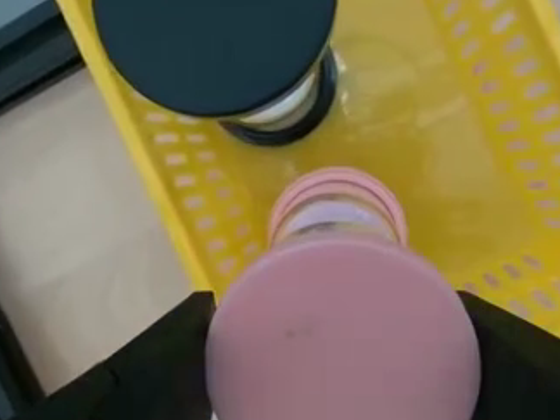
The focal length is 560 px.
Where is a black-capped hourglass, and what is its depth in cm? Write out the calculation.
Location: (216, 2)
Endpoints: (95, 20), (332, 20)
Apparent size = 332 - 95 = 237 px
Real size ≈ 4.1 cm
Distance = focal length * real size / apparent size = 560 * 4.1 / 237 = 9.7 cm
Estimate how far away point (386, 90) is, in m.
0.193
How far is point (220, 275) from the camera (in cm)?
15.4
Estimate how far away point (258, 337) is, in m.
0.085
